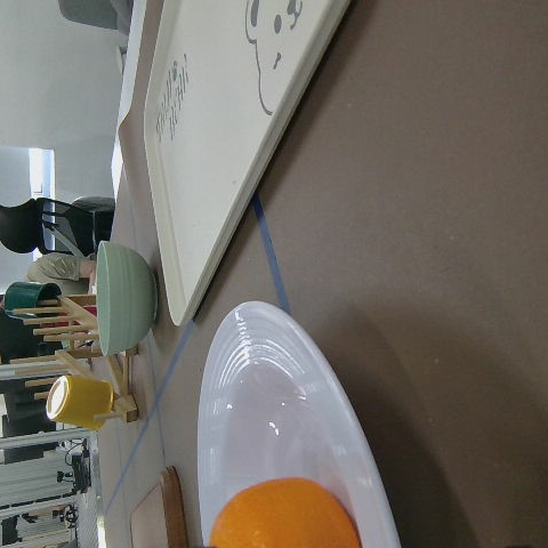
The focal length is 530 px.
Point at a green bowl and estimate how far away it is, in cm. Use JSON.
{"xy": [125, 276], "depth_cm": 57.6}
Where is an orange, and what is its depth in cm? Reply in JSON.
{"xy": [287, 513], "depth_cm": 20.8}
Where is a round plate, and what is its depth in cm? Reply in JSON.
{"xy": [277, 417], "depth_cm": 27.4}
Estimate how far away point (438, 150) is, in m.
0.18
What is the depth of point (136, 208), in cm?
73.3
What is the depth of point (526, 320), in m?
0.15
